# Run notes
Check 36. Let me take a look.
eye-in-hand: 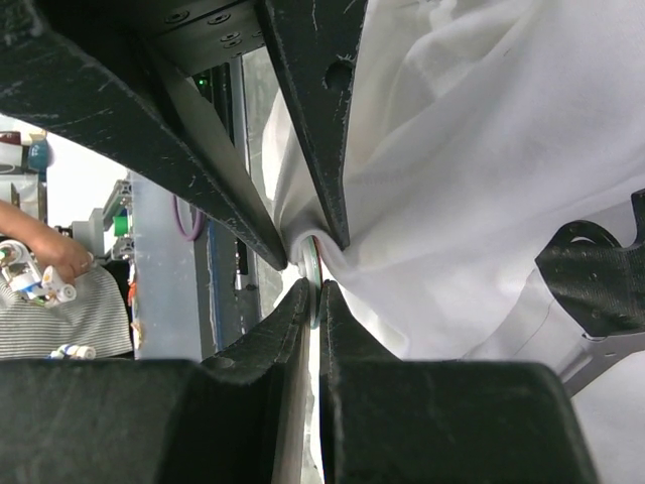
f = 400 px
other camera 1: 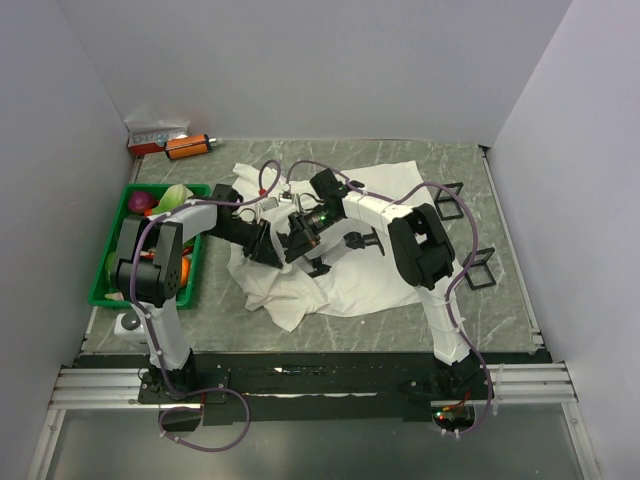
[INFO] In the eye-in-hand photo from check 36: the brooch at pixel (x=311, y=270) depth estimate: 143 mm
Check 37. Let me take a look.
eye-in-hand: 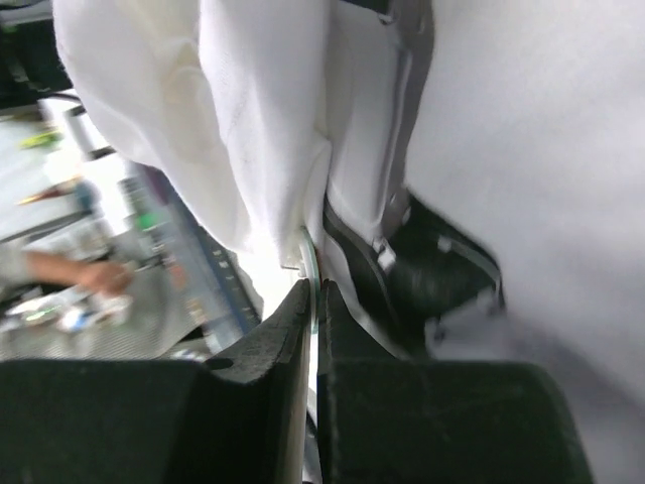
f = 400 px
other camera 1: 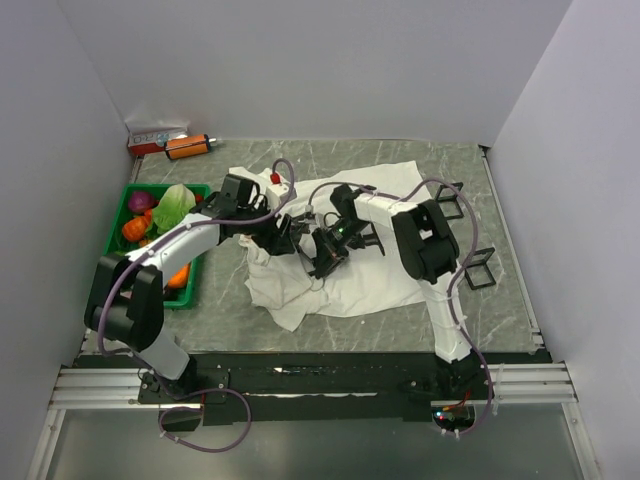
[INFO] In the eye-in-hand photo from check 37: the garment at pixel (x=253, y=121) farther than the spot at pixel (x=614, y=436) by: 48 mm
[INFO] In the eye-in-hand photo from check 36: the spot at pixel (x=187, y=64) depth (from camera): 127 mm
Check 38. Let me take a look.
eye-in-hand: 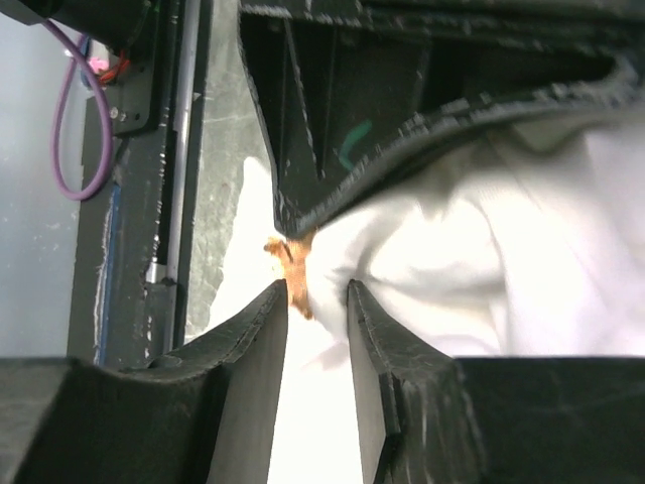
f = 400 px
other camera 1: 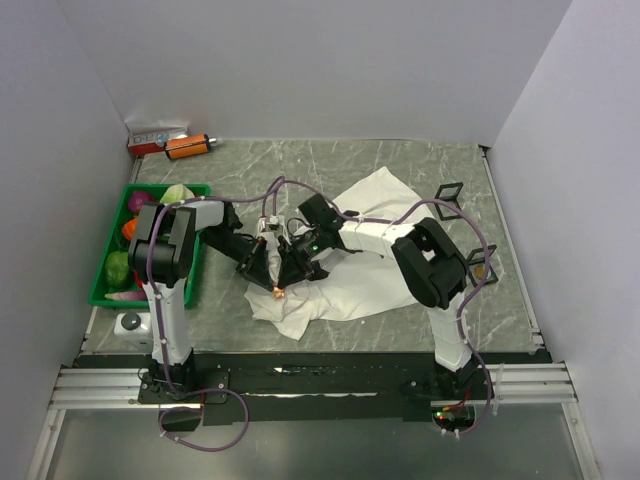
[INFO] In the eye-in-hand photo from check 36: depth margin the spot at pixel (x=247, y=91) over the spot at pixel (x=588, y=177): 237 mm
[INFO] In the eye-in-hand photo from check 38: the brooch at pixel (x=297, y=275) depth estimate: 162 mm
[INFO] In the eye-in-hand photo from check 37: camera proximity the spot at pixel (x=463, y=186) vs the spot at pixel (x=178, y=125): the spot at pixel (x=463, y=186)
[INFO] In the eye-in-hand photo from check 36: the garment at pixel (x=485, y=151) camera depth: 164 mm
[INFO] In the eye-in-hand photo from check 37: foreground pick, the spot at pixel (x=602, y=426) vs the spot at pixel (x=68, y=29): the spot at pixel (x=602, y=426)
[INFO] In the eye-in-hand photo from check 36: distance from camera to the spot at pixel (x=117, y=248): 841 mm
